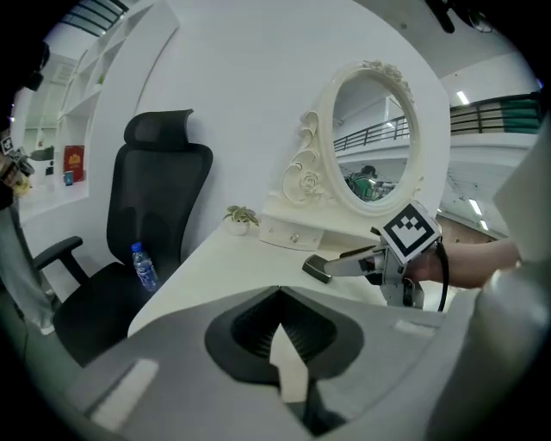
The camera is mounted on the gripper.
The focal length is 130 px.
What depth does the camera see the office chair seen at <156, 198> at (mm)? Use a full sentence.
The office chair seen at <156, 198> appears at a camera distance of 369 millimeters.

Under 390 millimeters from the camera, pixel <343, 271>?
yes

How much distance separates the camera from pixel <340, 198> (mm)? Use a full sentence.
Measured from the camera, pixel <340, 198> is 427 millimeters away.

what's the real distance pixel <343, 271> to the office chair seen at <156, 198>
Use mm. Use a full sentence.
In the real scene, pixel <343, 271> and the office chair seen at <156, 198> are separated by 602 millimeters, point to point.

